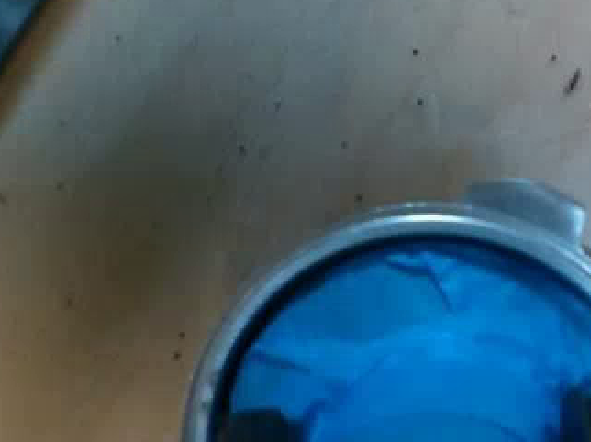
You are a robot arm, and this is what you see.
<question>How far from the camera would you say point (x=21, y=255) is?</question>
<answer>I'd say 159 mm.</answer>
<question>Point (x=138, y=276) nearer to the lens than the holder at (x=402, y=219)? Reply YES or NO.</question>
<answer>NO</answer>
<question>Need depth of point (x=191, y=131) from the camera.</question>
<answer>Somewhere near 155 mm.</answer>
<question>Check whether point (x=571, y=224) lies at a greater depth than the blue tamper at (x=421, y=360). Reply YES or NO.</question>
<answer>YES</answer>
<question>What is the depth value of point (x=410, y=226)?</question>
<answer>127 mm, roughly.</answer>
